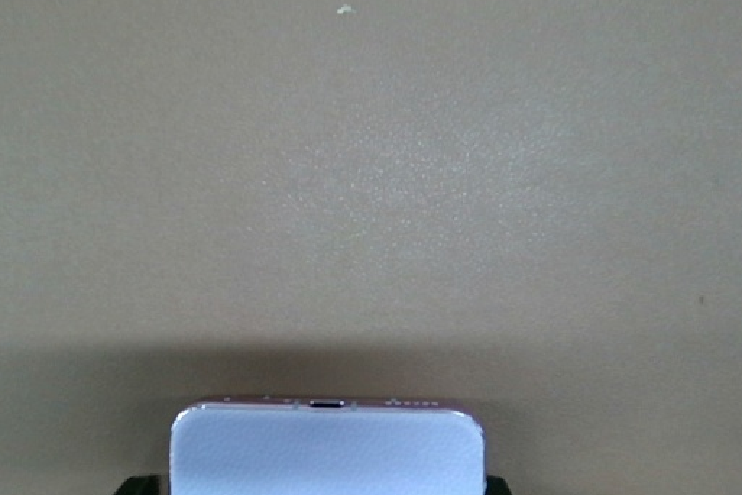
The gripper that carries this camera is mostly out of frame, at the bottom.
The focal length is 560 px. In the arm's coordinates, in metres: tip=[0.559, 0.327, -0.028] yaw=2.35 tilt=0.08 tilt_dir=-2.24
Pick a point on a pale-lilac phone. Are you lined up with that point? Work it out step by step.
Pale-lilac phone: pixel (327, 469)
Going straight down, the gripper lands at: (316, 491)
Offset right in the image ≈ 0.006 m
Offset up in the image ≈ 0.021 m
Image right, in the arm's axes = (cos(yaw), sin(yaw)) = (cos(2.35), sin(2.35)) = (-0.703, 0.711)
Image up, in the arm's axes = (-sin(yaw), cos(yaw)) = (-0.711, -0.703)
Move = offset right × image right + offset up × image up = 0.006 × (-0.703, 0.711) + 0.021 × (-0.711, -0.703) = (-0.019, -0.010) m
Target = tip + move = (0.559, 0.327) + (-0.019, -0.010) = (0.540, 0.317) m
Length of the move = √((-0.019)² + (-0.010)²) = 0.021 m
Lined up (within 0.02 m)? 0.021 ≥ 0.02, so no
